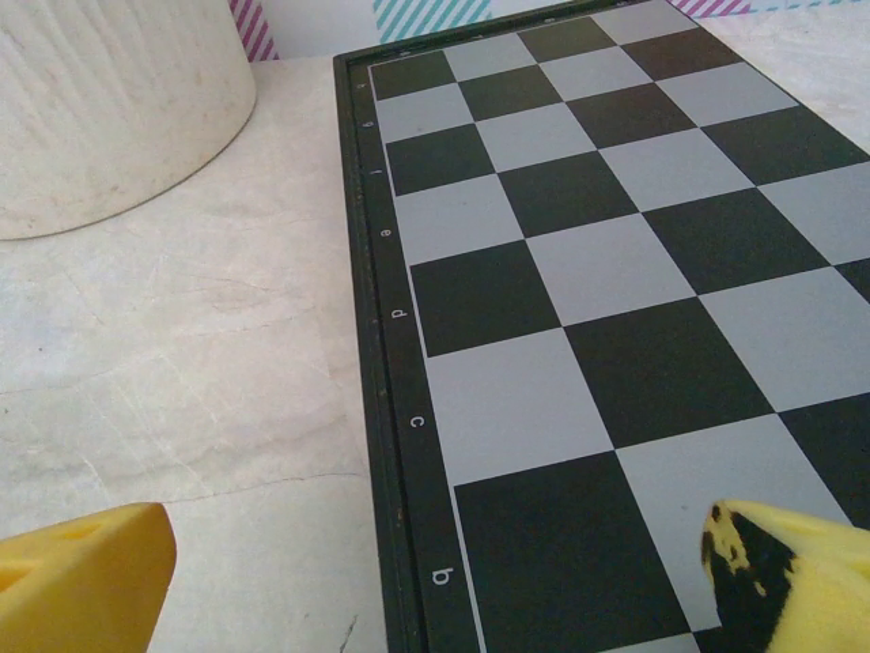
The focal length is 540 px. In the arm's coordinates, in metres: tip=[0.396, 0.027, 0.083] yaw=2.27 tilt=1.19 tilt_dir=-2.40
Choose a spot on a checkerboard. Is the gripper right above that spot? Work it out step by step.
Checkerboard: at (598, 272)
Where the gripper would land: (455, 581)
Gap right in the image ~ 0.048 m
Gap up in the image ~ 0.085 m
Image right, in the arm's axes = (cos(yaw), sin(yaw)) = (cos(2.27), sin(2.27)) = (-0.644, 0.765)
Image up, in the arm's axes = (-sin(yaw), cos(yaw)) = (-0.765, -0.644)
Move = gap right * image right + gap up * image up = 0.048 * (-0.644, 0.765) + 0.085 * (-0.765, -0.644) = (-0.096, -0.018) m
Target = tip + move = (0.396, 0.027) + (-0.096, -0.018) = (0.300, 0.009) m
Length of the move = sqrt((-0.096)**2 + (-0.018)**2) = 0.098 m
Lined up (within 0.02 m)? 0.098 >= 0.02, so no
